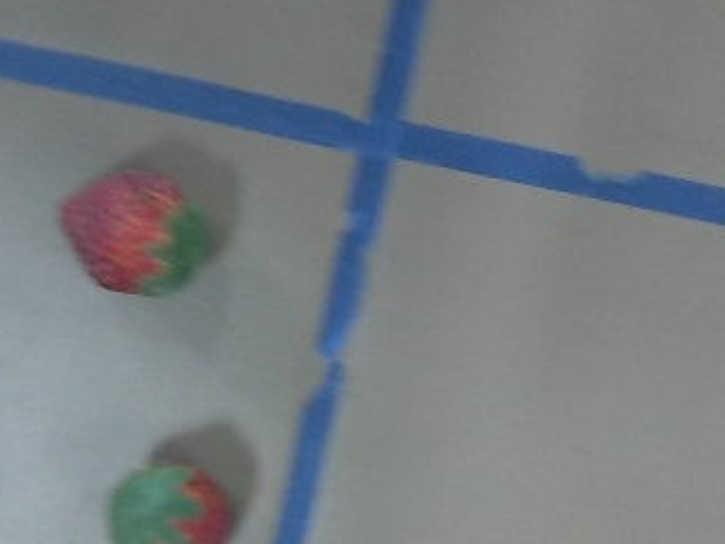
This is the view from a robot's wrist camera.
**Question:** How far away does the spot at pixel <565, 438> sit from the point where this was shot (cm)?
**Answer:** ~29.2cm.

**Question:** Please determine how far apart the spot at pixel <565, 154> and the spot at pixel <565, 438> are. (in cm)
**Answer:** ~8.0cm.

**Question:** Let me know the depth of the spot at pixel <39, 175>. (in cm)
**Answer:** ~28.2cm.

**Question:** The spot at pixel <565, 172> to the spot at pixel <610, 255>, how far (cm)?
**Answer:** ~2.6cm.

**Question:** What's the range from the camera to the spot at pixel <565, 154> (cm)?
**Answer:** ~27.7cm.

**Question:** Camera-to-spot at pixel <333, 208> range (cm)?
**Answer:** ~28.1cm.

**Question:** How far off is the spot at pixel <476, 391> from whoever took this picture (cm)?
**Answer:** ~29.0cm.

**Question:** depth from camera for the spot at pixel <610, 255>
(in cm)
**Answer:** ~28.2cm.

